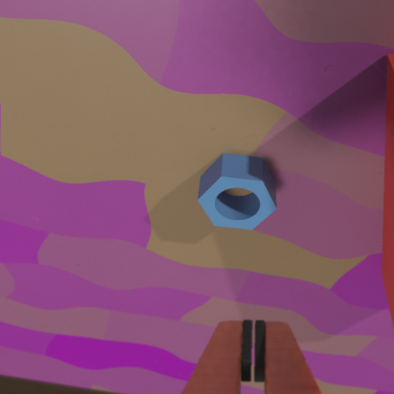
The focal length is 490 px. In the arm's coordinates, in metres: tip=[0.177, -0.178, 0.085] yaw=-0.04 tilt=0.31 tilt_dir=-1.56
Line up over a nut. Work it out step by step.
Nut: at (237, 205)
Spot straight below the gripper: (254, 132)
Gap right in the image ≈ -0.007 m
Gap up in the image ≈ -0.030 m
Image right, in the arm's axes = (cos(yaw), sin(yaw)) = (cos(-0.04), sin(-0.04)) = (0.999, -0.040)
Image up, in the arm's axes = (-sin(yaw), cos(yaw)) = (0.040, 0.999)
Move = gap right × image right + gap up × image up = -0.007 × (0.999, -0.040) + (-0.030) × (0.040, 0.999) = (-0.008, -0.030) m
Target = tip + move = (0.177, -0.178) + (-0.008, -0.030) = (0.169, -0.208) m
Length of the move = √((-0.008)² + (-0.030)²) = 0.031 m
Lined up already (within 0.02 m)? 0.031 ≥ 0.02, so no
